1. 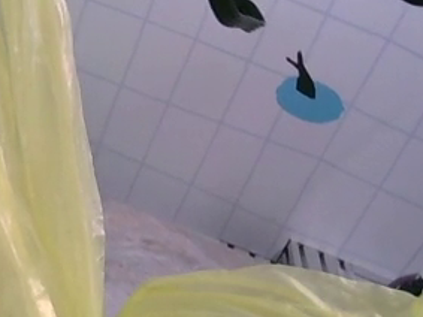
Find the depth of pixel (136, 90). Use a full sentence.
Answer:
The distance from the camera to pixel (136, 90) is 741 mm.
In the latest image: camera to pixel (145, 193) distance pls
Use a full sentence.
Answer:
The camera is separated from pixel (145, 193) by 790 mm.
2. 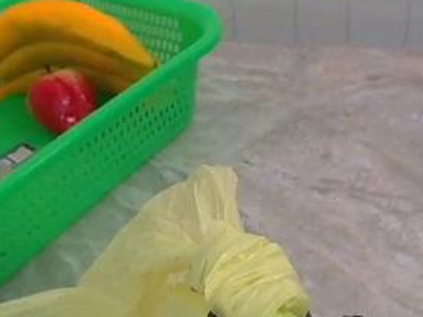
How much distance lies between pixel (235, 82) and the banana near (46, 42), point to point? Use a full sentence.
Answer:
In the real scene, pixel (235, 82) and the banana near (46, 42) are separated by 187 mm, point to point.
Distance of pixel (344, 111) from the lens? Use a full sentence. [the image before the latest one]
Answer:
The camera sees pixel (344, 111) at a depth of 753 mm.
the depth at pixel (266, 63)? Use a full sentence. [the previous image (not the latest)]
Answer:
Relative to the camera, pixel (266, 63) sits at a depth of 731 mm.
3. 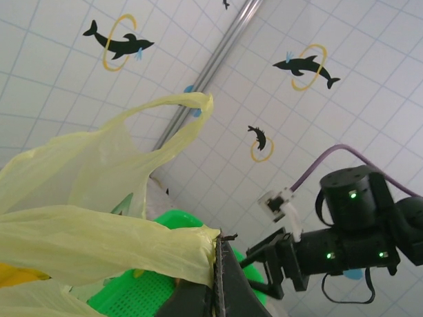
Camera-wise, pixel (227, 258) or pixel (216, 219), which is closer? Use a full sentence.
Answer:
Between pixel (216, 219) and pixel (227, 258), the nearer to the camera turns out to be pixel (227, 258).
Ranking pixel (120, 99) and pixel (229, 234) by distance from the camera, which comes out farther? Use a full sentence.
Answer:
Seen from the camera, of pixel (120, 99) and pixel (229, 234) the further one is pixel (229, 234).
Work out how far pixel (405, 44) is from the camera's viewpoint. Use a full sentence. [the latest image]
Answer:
The picture puts pixel (405, 44) at a depth of 675 mm.
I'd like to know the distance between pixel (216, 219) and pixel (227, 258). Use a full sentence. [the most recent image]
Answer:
As the crow flies, pixel (216, 219) to pixel (227, 258) is 822 mm.
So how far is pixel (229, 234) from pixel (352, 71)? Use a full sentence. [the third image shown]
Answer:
The Euclidean distance from pixel (229, 234) to pixel (352, 71) measures 587 mm.
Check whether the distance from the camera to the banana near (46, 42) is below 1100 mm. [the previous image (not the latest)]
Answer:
Yes
